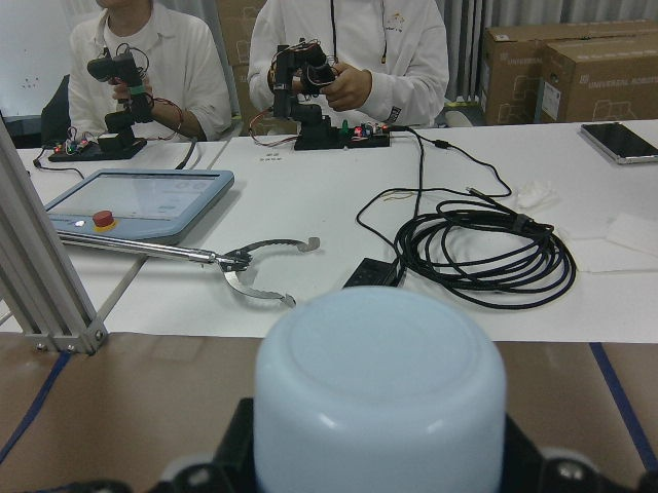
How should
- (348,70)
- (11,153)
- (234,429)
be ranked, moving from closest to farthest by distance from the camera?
(234,429) < (11,153) < (348,70)

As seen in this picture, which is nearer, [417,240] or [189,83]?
[417,240]

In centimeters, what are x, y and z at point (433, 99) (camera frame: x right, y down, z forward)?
(28.3, -41.0, 132.8)

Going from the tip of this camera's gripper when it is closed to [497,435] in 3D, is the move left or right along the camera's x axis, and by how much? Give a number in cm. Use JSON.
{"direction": "right", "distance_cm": 2.6}

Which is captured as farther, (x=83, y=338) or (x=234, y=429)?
(x=83, y=338)

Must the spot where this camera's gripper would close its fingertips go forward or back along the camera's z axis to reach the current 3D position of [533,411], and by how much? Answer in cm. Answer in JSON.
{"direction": "forward", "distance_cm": 20.7}

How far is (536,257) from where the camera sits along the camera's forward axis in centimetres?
62.0

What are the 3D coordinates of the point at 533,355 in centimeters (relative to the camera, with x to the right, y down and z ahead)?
(17.3, 9.4, 41.0)

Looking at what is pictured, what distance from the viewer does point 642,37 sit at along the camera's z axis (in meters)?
2.443

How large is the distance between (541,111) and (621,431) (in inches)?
103.14

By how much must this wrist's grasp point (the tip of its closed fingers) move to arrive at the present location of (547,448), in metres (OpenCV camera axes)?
(0.143, 0.087, 0.182)

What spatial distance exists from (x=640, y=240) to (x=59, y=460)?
709 millimetres

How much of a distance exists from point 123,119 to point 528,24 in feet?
9.032

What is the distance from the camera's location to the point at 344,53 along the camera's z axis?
4.305ft

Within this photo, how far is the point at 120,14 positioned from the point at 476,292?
1.257m

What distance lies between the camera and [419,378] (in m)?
0.104

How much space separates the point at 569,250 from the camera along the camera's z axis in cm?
64.5

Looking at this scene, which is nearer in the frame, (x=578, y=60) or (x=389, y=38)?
(x=389, y=38)

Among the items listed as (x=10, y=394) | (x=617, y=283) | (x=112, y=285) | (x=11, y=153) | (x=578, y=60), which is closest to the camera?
(x=11, y=153)

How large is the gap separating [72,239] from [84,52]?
897mm

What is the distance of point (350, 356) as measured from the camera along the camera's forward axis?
4.36 inches

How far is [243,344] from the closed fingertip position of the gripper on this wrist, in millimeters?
307

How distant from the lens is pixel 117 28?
52.26 inches

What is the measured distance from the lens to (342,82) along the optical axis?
1119mm

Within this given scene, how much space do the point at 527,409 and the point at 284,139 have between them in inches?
32.16

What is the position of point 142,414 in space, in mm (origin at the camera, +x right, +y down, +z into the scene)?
(-156, 139, 396)

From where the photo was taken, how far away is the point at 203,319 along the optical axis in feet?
1.961
